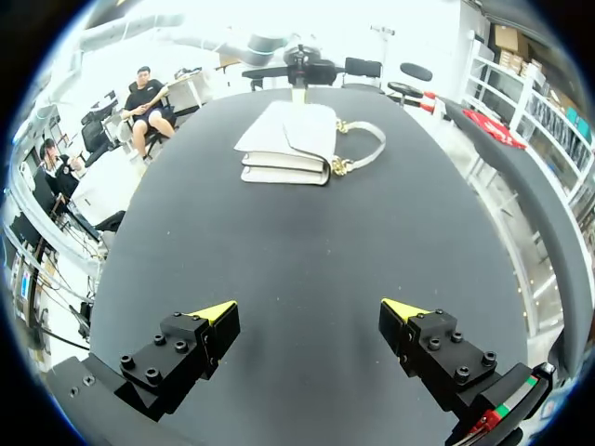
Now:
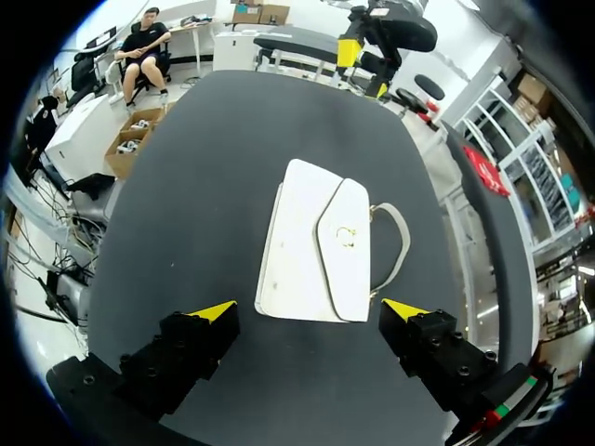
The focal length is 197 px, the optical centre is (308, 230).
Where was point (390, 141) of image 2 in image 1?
[377, 113]
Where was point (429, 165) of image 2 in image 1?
[446, 151]
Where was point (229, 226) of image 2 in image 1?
[218, 197]
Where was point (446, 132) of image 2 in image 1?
[443, 104]
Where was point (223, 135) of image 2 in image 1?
[216, 140]
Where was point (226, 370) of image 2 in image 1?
hidden
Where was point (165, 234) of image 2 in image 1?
[165, 216]
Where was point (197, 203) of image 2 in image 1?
[193, 187]
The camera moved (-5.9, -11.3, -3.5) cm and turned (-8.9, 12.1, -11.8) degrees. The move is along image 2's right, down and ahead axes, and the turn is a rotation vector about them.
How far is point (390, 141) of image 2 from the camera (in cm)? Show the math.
Match in image 1: (377, 113)
Lens distortion: too large to triangulate
Depth by eye ≈ 47.9 cm
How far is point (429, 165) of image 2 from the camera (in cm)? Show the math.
Match in image 1: (446, 151)
Lens distortion: too large to triangulate
Depth by eye ≈ 192.6 cm
